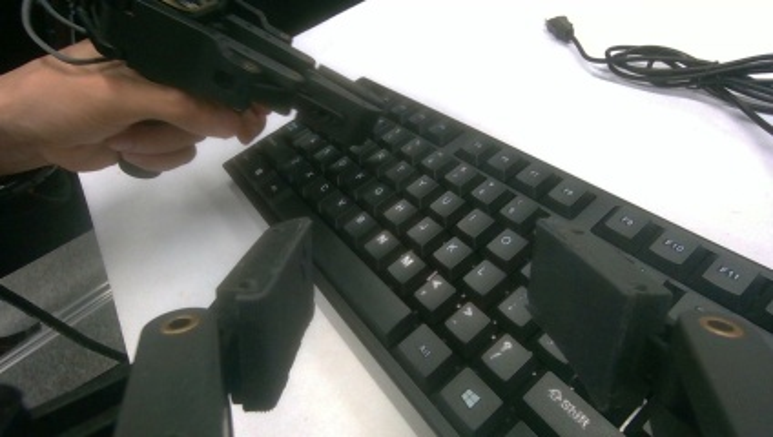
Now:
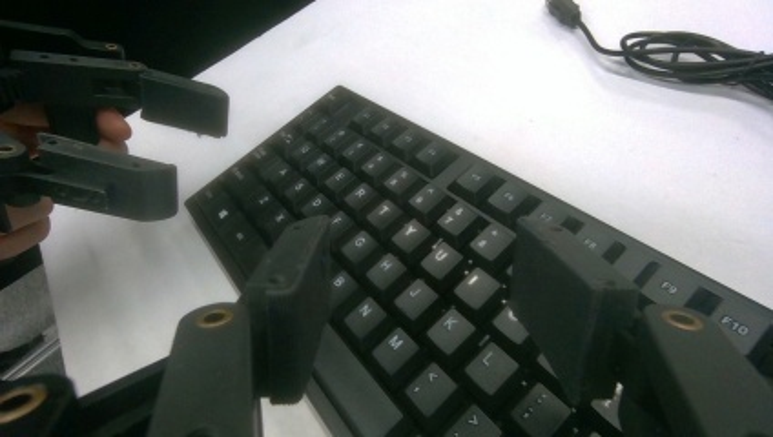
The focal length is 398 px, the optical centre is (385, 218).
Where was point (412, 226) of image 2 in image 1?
[424, 180]
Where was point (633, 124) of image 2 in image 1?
[612, 116]
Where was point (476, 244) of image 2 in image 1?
[476, 192]
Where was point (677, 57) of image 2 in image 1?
[651, 65]
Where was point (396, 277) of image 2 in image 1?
[409, 216]
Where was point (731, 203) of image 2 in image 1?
[686, 175]
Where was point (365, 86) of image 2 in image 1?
[384, 81]
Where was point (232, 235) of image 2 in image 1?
[267, 187]
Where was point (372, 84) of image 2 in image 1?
[391, 80]
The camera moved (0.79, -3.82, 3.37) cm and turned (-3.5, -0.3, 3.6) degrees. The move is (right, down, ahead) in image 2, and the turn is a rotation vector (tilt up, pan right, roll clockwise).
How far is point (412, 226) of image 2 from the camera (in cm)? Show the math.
In image 1: (424, 180)
Lens distortion: small
Without the rotation = (424, 180) rotated by (3.5, 0.3, -3.6) degrees = (423, 153)
Parallax in y = 153 - 226 = -73 px
Pixels from centre = 153 - 218 = -65 px
Depth = (focal length * move down - pixels from centre * move ahead) / parallax = (398 * (-3.82) - (-65) * 3.37) / (-73) = (-1520.36 - (-219.05)) / (-73) = -1301.31 / (-73) = 17.8 cm
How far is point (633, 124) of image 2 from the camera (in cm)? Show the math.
In image 1: (612, 116)
Lens distortion: small
Without the rotation = (612, 116) rotated by (3.5, 0.3, -3.6) degrees = (611, 75)
Parallax in y = 75 - 124 = -49 px
Pixels from centre = 75 - 218 = -143 px
Depth = (focal length * move down - pixels from centre * move ahead) / parallax = (398 * (-3.82) - (-143) * 3.37) / (-49) = (-1520.36 - (-481.91)) / (-49) = -1038.45 / (-49) = 21.2 cm
